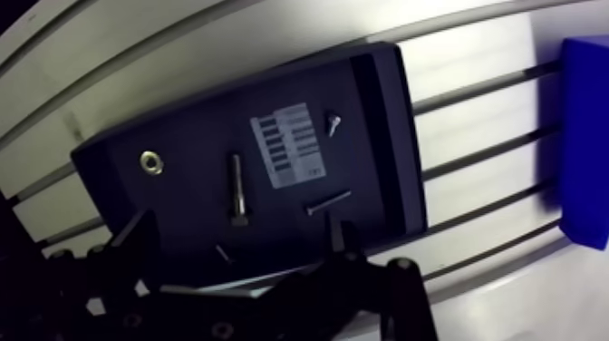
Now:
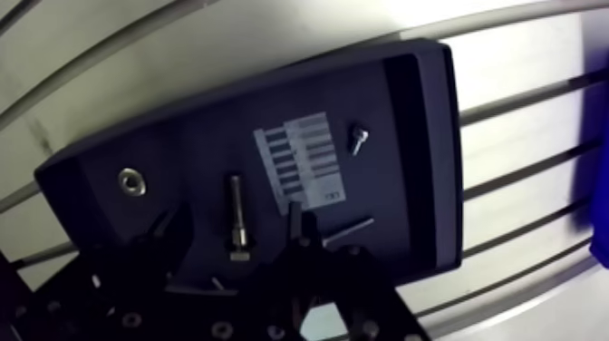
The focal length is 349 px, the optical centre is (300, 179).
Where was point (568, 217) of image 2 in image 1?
[535, 197]
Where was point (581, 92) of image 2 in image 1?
[536, 81]
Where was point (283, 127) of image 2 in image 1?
[272, 115]
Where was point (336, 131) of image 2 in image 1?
[315, 117]
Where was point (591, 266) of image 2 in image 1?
[564, 246]
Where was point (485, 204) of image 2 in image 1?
[451, 182]
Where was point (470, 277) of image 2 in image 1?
[443, 251]
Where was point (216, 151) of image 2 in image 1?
[220, 135]
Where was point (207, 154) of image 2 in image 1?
[213, 138]
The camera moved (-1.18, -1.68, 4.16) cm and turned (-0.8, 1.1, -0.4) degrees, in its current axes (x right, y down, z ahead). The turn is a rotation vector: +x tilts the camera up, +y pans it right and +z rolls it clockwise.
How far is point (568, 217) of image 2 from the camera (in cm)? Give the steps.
In image 1: (535, 197)
Lens distortion: too large to triangulate
Depth by eye: about 21.1 cm
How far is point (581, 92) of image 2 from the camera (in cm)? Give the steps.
In image 1: (536, 81)
Lens distortion: too large to triangulate
Depth by eye: about 16.5 cm
